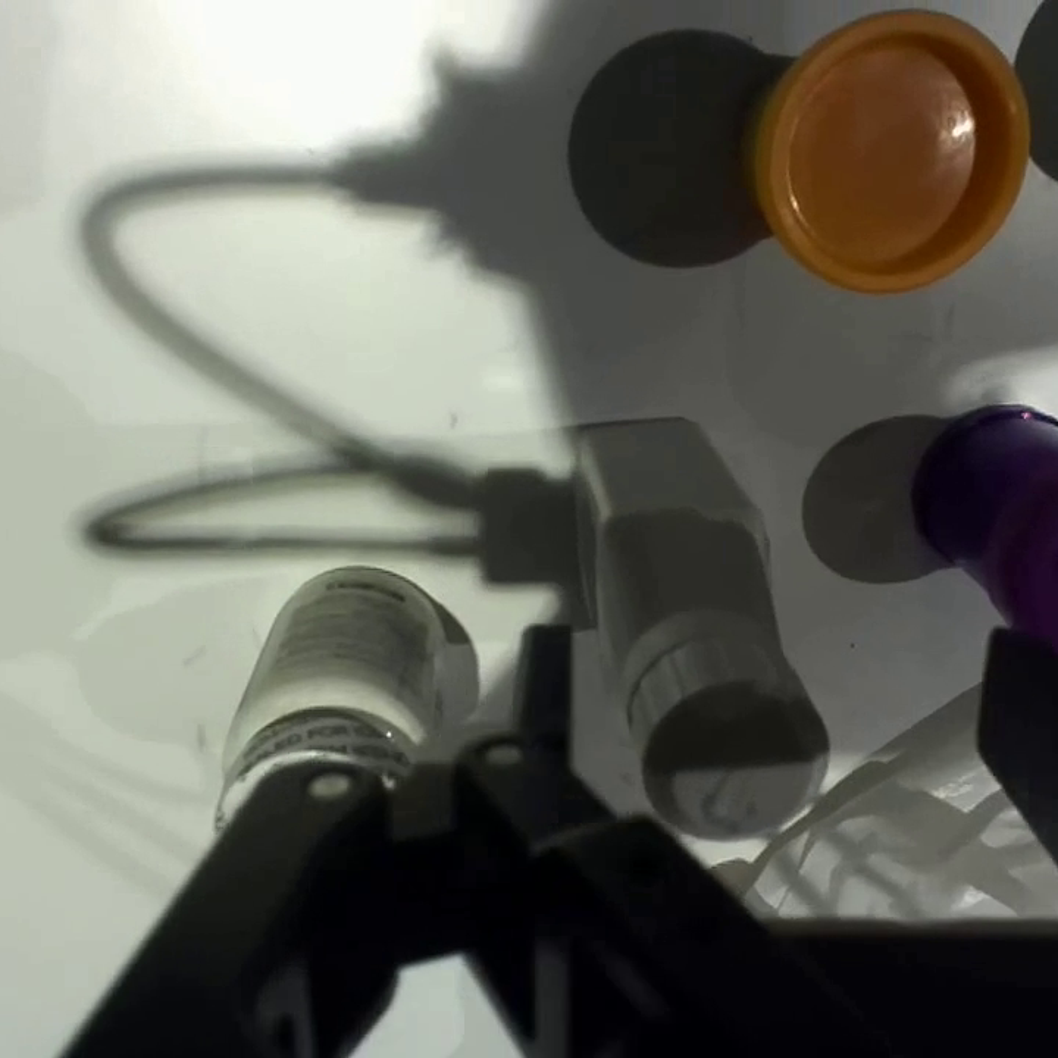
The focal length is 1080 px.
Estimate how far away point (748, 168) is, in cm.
25.0
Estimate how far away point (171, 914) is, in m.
0.096
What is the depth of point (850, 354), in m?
0.274
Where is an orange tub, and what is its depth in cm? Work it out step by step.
Position in the image: (891, 153)
Endpoints: (798, 58), (985, 245)
Size in the image = √((985 − 798)² + (245 − 58)²) = 264 px
Actual size ≈ 5.1 cm
Distance from the camera = focal length × actual size / size in the image = 1080 × 5.1 / 264 = 20.9 cm
